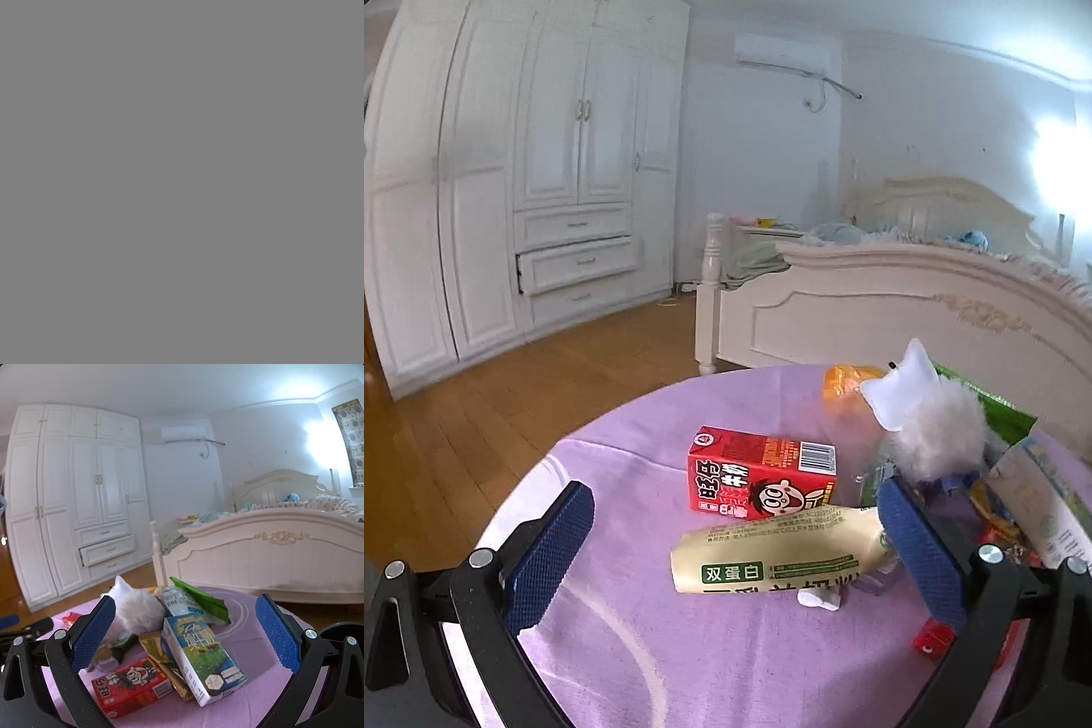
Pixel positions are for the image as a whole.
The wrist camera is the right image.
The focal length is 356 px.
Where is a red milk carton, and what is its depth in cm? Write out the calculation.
Location: (761, 477)
Endpoints: (686, 467), (835, 489)
Span in the image = √((835 − 686)² + (489 − 467)²) = 151 px
Physical span ≈ 9.3 cm
Distance = focal length × physical span ÷ span in the image = 356 × 9.3 ÷ 151 = 21.9 cm
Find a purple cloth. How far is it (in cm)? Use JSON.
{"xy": [638, 644], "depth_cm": 14.4}
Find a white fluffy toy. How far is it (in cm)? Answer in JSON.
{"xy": [932, 425], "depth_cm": 20.8}
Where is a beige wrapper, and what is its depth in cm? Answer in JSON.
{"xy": [778, 552], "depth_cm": 17.6}
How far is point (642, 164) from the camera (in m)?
2.140
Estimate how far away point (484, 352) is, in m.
1.657
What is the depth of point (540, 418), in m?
1.279
